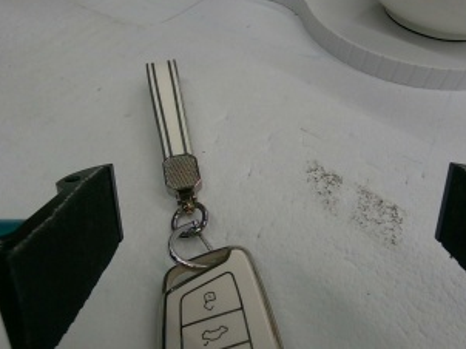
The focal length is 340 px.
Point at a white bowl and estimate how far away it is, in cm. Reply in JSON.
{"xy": [449, 8], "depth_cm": 19.0}
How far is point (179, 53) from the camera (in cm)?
22.8
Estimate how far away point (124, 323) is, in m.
0.121
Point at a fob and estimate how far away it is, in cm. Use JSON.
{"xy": [218, 317], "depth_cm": 10.8}
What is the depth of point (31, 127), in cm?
18.2
